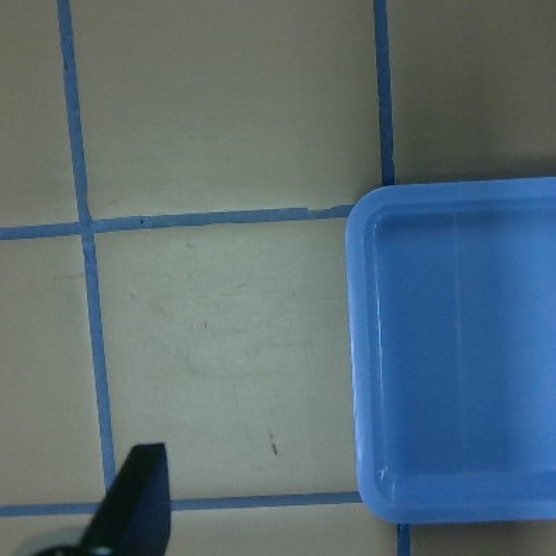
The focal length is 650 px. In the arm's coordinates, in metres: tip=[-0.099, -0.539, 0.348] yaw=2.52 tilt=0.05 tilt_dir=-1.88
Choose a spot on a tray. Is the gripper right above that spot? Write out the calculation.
Tray: pixel (527, 313)
Spot straight below the gripper: (337, 263)
Gap right in the image ≈ 0.149 m
Gap up in the image ≈ -0.045 m
Image right, in the arm's axes = (cos(yaw), sin(yaw)) = (cos(2.52), sin(2.52)) = (-0.813, 0.582)
Image up, in the arm's axes = (-sin(yaw), cos(yaw)) = (-0.582, -0.813)
Move = gap right × image right + gap up × image up = 0.149 × (-0.813, 0.582) + (-0.045) × (-0.582, -0.813) = (-0.095, 0.123) m
Goal = tip + move = (-0.099, -0.539) + (-0.095, 0.123) = (-0.194, -0.416) m
Length of the move = √((-0.095)² + 0.123²) = 0.155 m
Lined up (within 0.02 m)? 0.155 ≥ 0.02, so no
